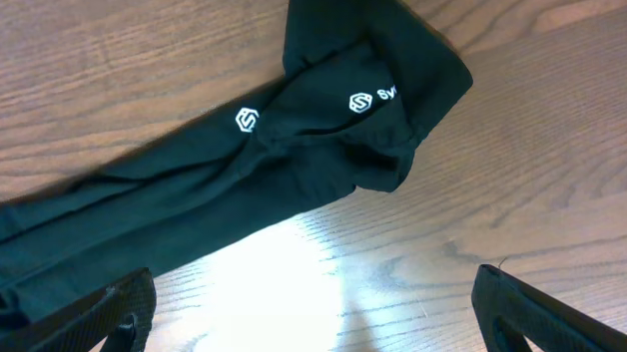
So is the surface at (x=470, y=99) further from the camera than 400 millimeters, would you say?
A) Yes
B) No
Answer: B
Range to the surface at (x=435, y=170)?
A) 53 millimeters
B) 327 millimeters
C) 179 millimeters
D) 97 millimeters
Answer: B
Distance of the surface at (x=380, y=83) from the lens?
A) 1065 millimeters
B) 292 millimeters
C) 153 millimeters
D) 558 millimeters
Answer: B
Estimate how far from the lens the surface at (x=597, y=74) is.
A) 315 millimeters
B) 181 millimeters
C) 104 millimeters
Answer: A
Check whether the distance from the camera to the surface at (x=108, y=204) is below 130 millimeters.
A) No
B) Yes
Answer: A
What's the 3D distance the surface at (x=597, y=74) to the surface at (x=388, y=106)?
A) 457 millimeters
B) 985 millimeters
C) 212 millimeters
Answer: C
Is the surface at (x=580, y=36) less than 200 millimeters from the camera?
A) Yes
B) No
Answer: B
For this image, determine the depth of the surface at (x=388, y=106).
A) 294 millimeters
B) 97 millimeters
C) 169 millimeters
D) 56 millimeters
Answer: A
